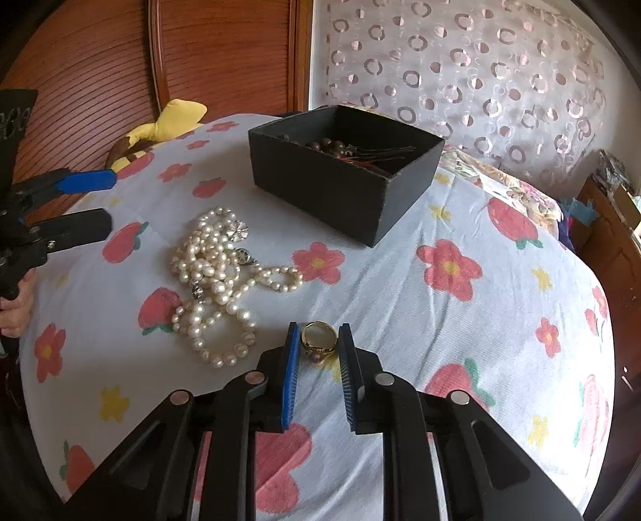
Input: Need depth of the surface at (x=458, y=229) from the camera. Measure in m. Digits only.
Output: 0.193
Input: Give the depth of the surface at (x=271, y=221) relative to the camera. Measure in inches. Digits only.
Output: 7.3
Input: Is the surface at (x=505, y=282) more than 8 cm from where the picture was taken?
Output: Yes.
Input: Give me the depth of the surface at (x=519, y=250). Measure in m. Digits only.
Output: 0.183
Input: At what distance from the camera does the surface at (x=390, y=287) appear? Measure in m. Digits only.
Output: 0.153
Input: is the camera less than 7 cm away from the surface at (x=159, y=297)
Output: No.
